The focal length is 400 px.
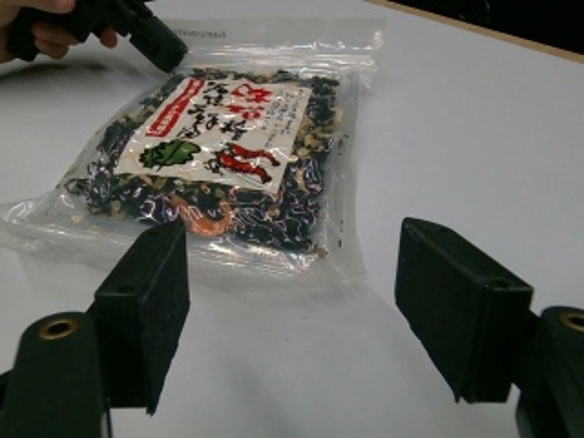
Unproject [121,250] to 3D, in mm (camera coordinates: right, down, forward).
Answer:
(-86, 16, 193)

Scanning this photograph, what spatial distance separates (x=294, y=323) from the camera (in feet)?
0.559

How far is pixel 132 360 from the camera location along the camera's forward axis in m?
0.067

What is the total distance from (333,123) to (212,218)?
10.7cm

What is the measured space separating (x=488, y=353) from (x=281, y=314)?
0.352 ft

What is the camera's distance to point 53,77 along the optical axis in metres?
0.342

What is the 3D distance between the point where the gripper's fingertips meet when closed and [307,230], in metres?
0.085

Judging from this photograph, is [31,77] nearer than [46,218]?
No

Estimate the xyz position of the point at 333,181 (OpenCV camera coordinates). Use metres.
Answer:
(0.022, -0.020, 0.218)

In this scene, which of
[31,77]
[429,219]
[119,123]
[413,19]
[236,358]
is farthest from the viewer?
[413,19]

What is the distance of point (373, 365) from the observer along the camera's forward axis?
0.158 metres

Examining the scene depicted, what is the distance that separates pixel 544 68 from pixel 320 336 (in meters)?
0.326

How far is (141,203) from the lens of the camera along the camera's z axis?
0.672 feet

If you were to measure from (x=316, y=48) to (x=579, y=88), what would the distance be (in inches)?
8.28

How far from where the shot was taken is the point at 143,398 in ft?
0.228

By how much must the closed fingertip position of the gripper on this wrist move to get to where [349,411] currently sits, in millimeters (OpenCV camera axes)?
(21, 63, 32)

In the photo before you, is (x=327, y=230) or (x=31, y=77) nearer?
(x=327, y=230)

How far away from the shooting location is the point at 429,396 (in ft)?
0.491

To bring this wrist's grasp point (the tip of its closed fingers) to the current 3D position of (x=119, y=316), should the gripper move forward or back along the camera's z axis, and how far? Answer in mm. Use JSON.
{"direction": "back", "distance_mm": 47}

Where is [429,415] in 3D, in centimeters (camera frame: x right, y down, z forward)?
(4.9, 7.0, 14.5)

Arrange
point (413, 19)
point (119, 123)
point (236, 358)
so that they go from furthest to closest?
point (413, 19) > point (119, 123) > point (236, 358)

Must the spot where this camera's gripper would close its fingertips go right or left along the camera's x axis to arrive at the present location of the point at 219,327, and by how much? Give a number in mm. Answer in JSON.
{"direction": "left", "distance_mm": 31}

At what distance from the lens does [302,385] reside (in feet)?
0.496

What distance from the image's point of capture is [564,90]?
0.323 m

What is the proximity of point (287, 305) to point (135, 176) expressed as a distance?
11.4cm

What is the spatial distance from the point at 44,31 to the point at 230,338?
0.997 feet

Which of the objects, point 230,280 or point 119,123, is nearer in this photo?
point 230,280
